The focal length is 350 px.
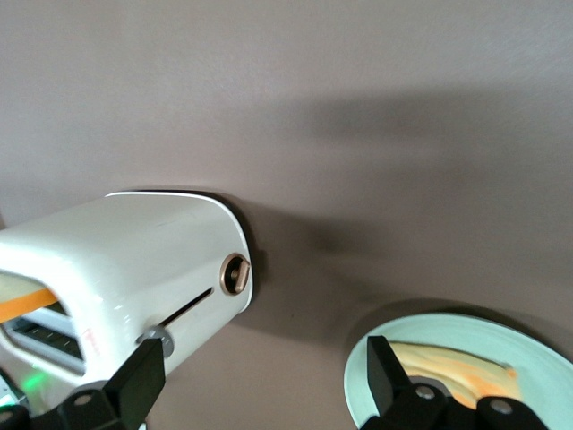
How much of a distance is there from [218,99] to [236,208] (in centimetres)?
10.6

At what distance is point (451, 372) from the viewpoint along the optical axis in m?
0.267

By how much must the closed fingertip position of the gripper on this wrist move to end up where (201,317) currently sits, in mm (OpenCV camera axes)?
(-64, 32, 133)

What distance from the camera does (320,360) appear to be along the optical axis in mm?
360

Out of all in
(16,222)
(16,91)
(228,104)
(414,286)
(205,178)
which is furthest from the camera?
(16,222)

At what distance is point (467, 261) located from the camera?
0.259 m

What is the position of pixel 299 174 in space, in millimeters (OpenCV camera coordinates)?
(8, -37, 305)

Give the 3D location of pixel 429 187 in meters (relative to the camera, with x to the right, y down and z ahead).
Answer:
(0.103, -0.021, 0.256)

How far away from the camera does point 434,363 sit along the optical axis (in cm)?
27.5

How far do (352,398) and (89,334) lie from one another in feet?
0.776

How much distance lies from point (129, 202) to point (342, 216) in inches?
8.66

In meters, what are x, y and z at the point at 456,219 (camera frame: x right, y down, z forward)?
(0.123, 0.003, 0.254)

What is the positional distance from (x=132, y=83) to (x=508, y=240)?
1.249 ft

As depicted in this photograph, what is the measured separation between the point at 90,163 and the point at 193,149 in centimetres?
18.5

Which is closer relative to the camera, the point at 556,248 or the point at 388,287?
the point at 556,248

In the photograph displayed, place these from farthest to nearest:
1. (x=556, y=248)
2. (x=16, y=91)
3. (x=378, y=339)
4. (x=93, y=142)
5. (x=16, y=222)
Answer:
(x=16, y=222) > (x=16, y=91) > (x=93, y=142) > (x=556, y=248) > (x=378, y=339)

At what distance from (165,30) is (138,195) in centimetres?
17.2

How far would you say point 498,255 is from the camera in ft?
0.812

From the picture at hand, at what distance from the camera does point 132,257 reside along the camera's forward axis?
24.7cm

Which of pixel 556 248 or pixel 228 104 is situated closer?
pixel 556 248

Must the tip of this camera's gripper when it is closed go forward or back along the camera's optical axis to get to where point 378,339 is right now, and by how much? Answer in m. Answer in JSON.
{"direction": "back", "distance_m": 0.022}

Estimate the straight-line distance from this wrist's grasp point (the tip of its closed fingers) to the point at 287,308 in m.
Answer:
0.209

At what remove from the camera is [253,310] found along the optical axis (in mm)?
384

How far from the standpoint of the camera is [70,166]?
47.0 cm

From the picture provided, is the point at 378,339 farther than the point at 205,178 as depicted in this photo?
No

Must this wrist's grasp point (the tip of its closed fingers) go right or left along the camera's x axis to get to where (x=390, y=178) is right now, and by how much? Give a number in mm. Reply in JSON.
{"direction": "right", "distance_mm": 88}

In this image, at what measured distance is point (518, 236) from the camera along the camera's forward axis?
0.780 ft
